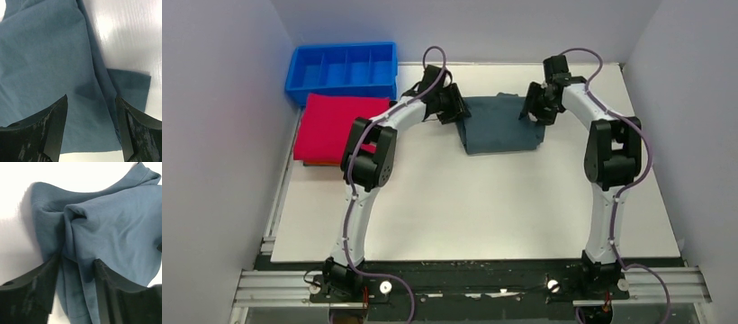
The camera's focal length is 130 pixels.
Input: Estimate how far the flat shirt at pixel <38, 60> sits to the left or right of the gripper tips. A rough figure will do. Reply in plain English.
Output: I need to move sideways to line up with the flat shirt at pixel <38, 60>, and the move is 8 centimetres left.
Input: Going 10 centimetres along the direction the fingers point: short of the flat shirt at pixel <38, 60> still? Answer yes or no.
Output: no
